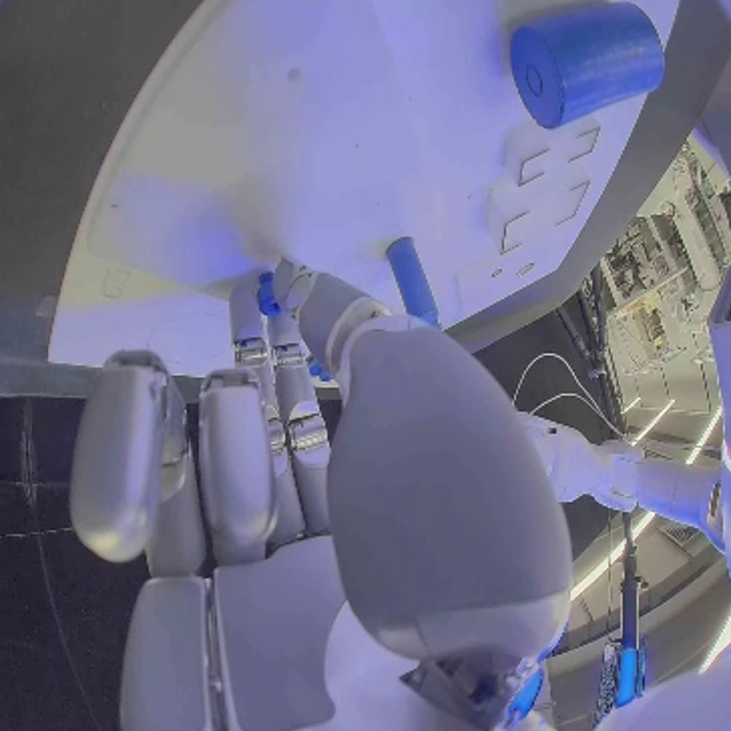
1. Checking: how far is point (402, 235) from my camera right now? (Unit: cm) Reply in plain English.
By my estimate, point (402, 235) is 15.7 centimetres from the camera.
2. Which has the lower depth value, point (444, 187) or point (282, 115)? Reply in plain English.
Out of point (444, 187) and point (282, 115), closest to the camera is point (282, 115).
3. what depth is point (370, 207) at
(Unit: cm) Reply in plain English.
The scene depth at point (370, 207) is 12.9 centimetres.
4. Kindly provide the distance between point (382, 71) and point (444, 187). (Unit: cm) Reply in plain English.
The straight-line distance between point (382, 71) and point (444, 187) is 7.0 centimetres.
